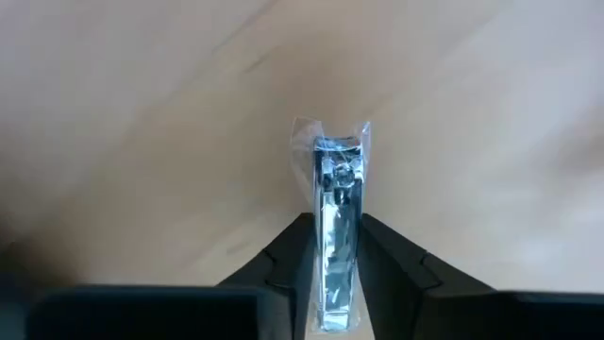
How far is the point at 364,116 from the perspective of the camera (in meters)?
0.10

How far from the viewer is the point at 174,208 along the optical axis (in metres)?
0.11

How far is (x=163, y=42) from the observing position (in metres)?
0.09

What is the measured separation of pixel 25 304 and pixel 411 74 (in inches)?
6.63

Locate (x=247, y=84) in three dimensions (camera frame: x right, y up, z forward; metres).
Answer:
(-0.019, 0.029, 0.099)

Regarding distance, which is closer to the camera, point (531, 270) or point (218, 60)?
point (218, 60)

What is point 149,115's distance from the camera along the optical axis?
0.10 meters

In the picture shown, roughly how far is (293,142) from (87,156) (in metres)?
0.07

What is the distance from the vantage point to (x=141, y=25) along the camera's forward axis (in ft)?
0.30

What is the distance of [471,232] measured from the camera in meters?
0.12

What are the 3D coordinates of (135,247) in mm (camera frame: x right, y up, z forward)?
(-64, -28, 114)

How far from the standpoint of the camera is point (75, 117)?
0.324 ft

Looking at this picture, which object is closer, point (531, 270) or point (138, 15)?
point (138, 15)

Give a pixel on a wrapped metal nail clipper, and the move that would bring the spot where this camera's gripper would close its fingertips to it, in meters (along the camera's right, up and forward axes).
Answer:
(337, 227), offset (0.000, 0.002, -0.014)

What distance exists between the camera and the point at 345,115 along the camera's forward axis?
0.342 feet

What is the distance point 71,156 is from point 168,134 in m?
0.03

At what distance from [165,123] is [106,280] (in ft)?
0.22
